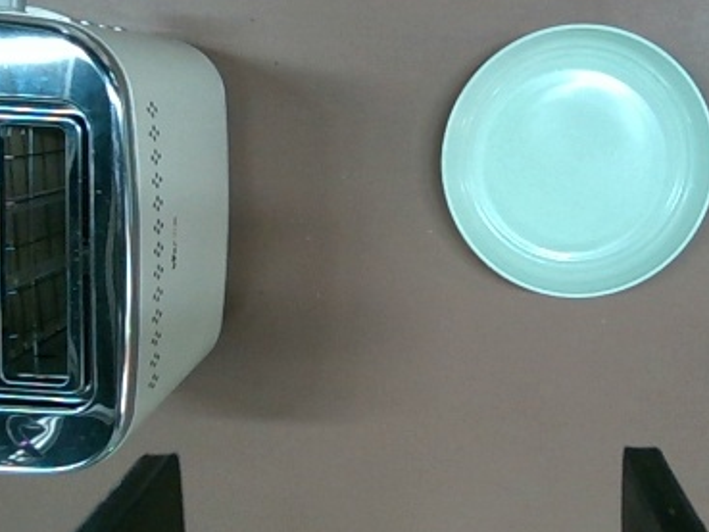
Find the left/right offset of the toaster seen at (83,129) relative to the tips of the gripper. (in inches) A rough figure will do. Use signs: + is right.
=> -7
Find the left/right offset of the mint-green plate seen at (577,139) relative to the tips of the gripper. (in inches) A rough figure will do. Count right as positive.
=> 4
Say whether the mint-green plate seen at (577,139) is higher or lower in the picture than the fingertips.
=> higher
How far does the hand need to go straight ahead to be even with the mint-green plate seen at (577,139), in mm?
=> 394
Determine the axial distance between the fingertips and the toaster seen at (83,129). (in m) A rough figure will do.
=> 0.22
